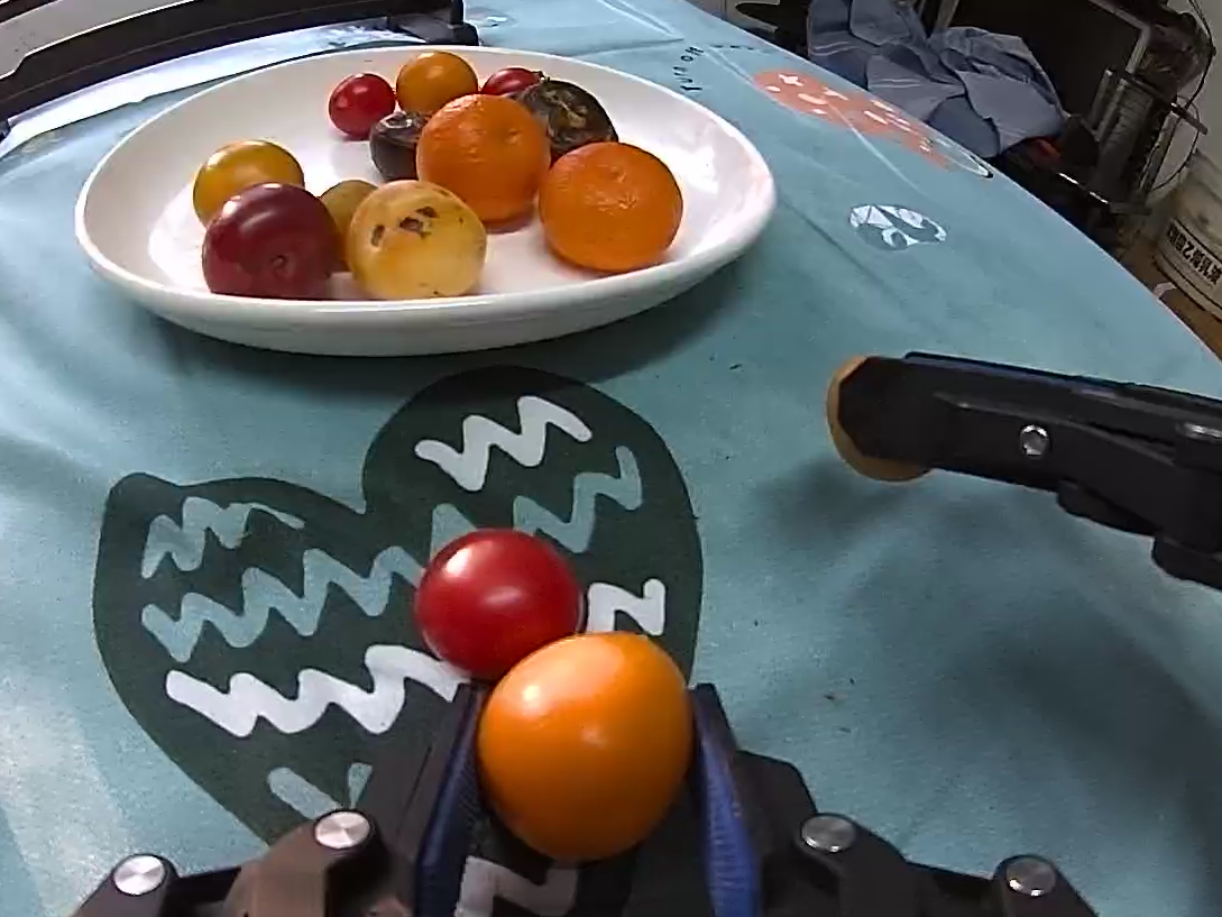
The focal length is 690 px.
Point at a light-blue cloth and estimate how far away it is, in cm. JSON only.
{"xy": [977, 84], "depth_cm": 79.9}
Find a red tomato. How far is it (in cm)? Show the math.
Pixel: (498, 590)
Edge pixels: (425, 639), (561, 558)
Span in pixels = √((561 − 425)² + (639 − 558)²) = 158 px
True span ≈ 2.9 cm
Depth = focal length × true span / span in pixels = 690 × 2.9 / 158 = 12.7 cm
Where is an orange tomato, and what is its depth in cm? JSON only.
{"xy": [585, 733], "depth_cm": 9.8}
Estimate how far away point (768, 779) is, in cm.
9.0
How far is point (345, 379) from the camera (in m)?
0.173
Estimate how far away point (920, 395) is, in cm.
11.2
